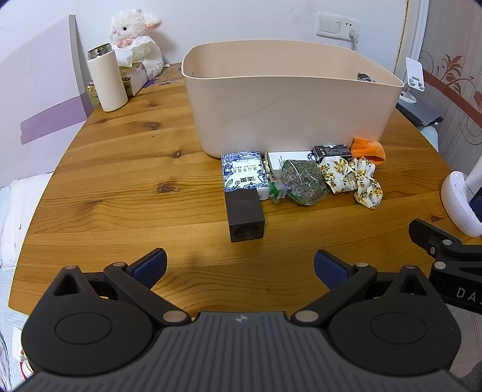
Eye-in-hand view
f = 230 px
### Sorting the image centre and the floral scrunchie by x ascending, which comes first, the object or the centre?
the centre

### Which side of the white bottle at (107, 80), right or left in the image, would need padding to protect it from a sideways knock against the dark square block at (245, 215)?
right

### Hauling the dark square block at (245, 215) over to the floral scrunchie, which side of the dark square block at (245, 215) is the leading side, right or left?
right

